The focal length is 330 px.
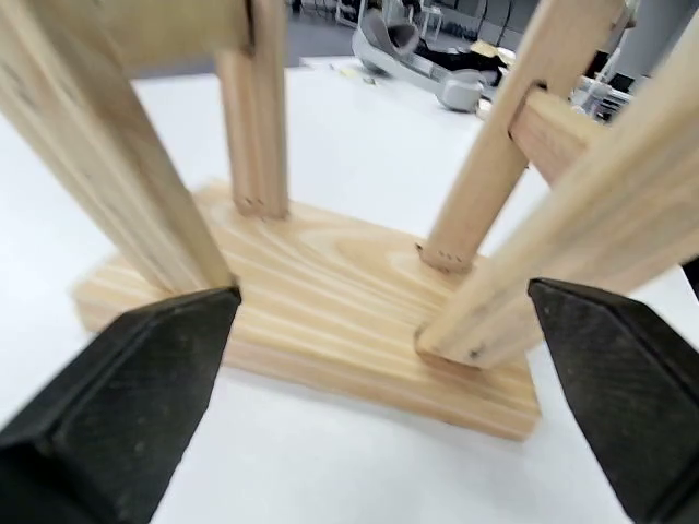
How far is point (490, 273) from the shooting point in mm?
126

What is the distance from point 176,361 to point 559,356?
0.090 metres

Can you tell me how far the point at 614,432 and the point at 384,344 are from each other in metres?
0.115

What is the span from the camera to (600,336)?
0.070m

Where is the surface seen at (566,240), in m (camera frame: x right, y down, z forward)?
(0.059, -0.011, 0.100)

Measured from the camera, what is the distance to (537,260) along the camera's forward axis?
10.8 centimetres

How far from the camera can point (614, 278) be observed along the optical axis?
0.347ft

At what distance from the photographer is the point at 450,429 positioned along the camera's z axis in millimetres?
177

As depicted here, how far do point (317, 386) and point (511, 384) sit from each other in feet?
0.333

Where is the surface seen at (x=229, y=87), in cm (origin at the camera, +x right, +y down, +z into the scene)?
(-7.6, -10.3, 17.9)

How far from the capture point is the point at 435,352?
0.542 ft

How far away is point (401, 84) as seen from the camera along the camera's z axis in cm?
78.4

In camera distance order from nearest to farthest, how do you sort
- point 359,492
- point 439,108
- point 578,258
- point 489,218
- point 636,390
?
1. point 636,390
2. point 578,258
3. point 359,492
4. point 489,218
5. point 439,108

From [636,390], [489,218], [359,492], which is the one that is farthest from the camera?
[489,218]

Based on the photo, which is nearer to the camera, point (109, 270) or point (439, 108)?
point (109, 270)

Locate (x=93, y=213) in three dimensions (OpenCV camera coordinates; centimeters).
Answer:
(-10.0, -2.4, 11.9)

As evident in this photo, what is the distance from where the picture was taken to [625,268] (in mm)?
102

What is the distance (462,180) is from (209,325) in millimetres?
170

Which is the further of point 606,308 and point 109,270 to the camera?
point 109,270

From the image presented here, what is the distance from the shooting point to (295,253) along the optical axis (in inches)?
8.27

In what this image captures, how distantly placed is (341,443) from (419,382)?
0.155 ft

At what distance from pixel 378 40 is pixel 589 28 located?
721 millimetres

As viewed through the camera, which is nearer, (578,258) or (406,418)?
(578,258)
